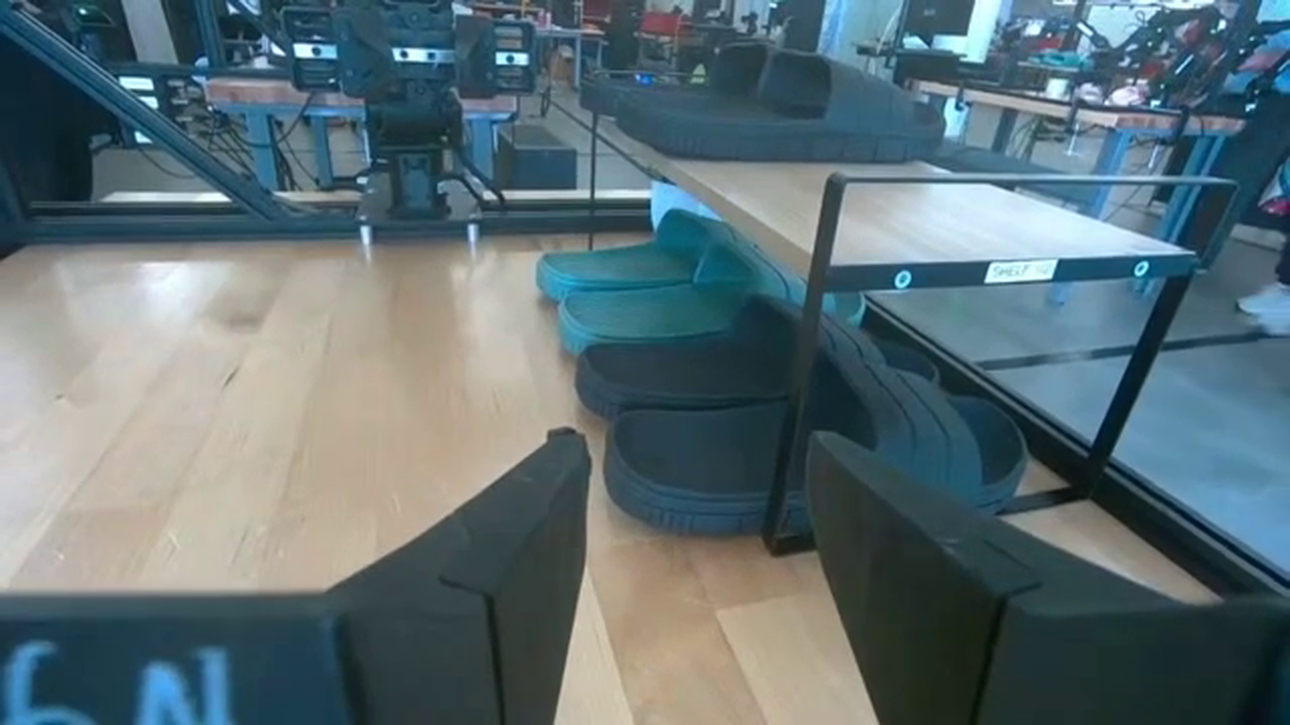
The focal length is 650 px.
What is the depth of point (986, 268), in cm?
26.8
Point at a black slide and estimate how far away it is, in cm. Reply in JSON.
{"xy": [827, 113], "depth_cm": 42.8}
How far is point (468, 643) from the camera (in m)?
0.050
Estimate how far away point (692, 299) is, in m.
0.517
